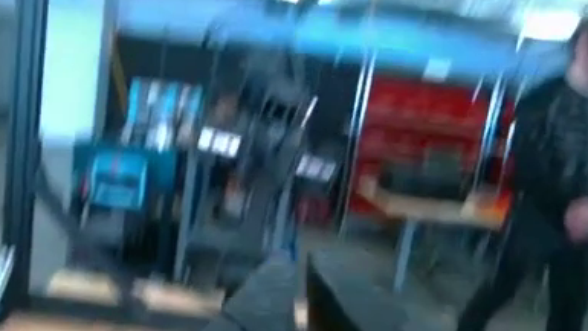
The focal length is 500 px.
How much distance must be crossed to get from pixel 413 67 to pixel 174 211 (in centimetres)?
204.4

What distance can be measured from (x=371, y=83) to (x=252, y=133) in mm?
3197

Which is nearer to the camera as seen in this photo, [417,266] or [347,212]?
[417,266]

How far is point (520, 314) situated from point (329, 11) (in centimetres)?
240.4

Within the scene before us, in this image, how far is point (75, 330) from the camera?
2.406 feet

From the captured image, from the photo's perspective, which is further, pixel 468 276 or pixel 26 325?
pixel 468 276

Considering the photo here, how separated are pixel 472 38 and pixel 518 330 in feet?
6.619

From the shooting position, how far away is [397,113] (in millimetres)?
3677

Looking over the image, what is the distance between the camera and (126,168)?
8.714ft

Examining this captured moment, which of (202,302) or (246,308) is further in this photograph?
(202,302)

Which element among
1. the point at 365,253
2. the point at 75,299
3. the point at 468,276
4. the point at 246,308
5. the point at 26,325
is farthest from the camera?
the point at 365,253

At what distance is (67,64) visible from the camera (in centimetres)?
360.0

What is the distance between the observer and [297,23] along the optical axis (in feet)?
12.016

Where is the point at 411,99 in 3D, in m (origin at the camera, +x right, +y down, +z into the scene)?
(0.835, -0.470, 3.682)

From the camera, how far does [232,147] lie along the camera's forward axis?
0.590m

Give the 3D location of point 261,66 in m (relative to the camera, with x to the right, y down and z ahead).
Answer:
(-0.044, -0.130, 0.656)

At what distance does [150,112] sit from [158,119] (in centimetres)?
7.1

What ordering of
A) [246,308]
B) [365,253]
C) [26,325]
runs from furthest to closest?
[365,253] → [26,325] → [246,308]

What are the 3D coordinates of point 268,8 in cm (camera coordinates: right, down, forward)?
(-20.6, -118.6, 378.2)

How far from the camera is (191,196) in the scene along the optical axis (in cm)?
256.5

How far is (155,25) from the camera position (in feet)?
12.244

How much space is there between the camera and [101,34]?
11.832ft

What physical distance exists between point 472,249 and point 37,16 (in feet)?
11.372
